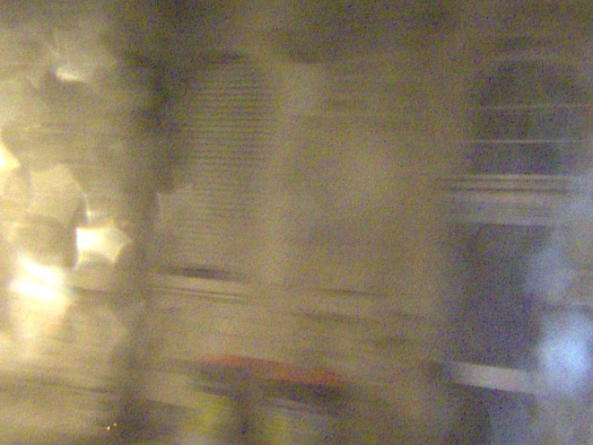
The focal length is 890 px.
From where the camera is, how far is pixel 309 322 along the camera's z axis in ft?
24.7

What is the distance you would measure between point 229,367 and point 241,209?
2.14 metres

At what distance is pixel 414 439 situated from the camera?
707 cm

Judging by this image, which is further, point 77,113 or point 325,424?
point 77,113

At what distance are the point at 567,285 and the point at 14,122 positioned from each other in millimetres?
5746

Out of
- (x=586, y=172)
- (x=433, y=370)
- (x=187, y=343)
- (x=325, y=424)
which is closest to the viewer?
(x=325, y=424)

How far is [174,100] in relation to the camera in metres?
4.51

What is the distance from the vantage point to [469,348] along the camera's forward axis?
7.10 meters

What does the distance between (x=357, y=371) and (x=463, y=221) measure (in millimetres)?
1478

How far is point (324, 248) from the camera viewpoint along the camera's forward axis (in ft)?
25.2

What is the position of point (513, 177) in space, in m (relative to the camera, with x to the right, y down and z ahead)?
(1.74, -0.35, 7.12)

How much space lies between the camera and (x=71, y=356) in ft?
28.0

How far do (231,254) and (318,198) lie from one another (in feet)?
3.59

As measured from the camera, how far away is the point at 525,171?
23.4 feet

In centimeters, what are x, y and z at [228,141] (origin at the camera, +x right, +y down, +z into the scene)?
(-62, -71, 846)

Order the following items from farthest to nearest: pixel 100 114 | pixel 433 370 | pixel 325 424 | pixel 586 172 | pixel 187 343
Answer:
pixel 100 114
pixel 187 343
pixel 433 370
pixel 586 172
pixel 325 424

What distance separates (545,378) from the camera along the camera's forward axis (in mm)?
6729

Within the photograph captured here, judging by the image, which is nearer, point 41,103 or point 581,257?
point 581,257

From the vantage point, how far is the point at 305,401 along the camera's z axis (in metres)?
6.18

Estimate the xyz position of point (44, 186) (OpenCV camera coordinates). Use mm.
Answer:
(-2481, -325, 9059)

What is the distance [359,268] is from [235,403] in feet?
5.53

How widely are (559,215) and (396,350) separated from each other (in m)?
1.64
